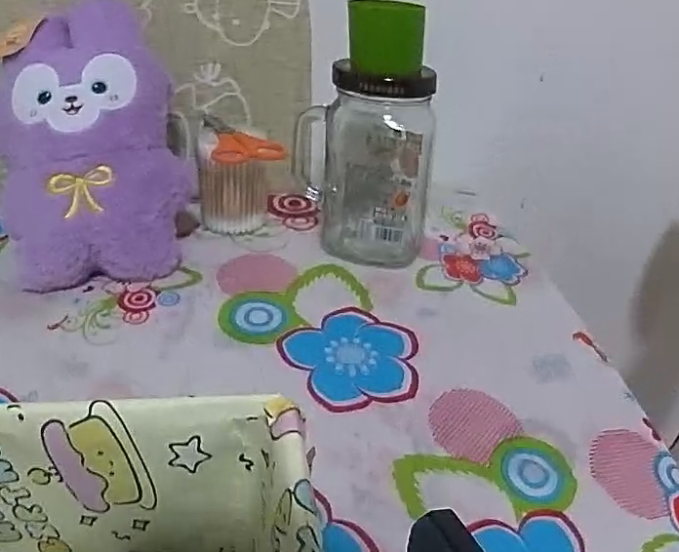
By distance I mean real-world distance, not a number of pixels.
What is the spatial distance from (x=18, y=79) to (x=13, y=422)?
1.026 feet

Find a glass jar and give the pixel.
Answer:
(379, 181)

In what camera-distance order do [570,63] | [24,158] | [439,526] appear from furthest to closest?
1. [570,63]
2. [24,158]
3. [439,526]

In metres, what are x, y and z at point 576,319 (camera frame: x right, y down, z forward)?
(0.174, 0.026, 0.413)

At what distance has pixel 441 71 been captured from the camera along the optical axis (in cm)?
52.7

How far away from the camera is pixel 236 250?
45.2 centimetres

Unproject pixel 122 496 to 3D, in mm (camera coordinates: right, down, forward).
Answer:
(-71, 74, 183)

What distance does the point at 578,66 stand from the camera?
1.807 feet

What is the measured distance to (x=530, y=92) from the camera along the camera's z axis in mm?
555

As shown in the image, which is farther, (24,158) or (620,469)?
(24,158)

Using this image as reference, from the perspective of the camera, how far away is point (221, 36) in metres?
0.468

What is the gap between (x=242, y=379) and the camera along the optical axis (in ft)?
1.086

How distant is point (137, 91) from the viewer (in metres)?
0.395

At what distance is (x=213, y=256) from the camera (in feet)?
1.456

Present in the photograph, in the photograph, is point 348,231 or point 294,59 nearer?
point 348,231

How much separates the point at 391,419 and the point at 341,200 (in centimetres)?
17.2

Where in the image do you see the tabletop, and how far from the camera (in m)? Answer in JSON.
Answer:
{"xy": [482, 367], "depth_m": 0.359}

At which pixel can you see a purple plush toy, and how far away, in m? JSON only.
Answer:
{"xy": [87, 152], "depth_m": 0.372}

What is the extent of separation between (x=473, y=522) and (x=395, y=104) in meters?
0.257

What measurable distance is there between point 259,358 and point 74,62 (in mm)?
250
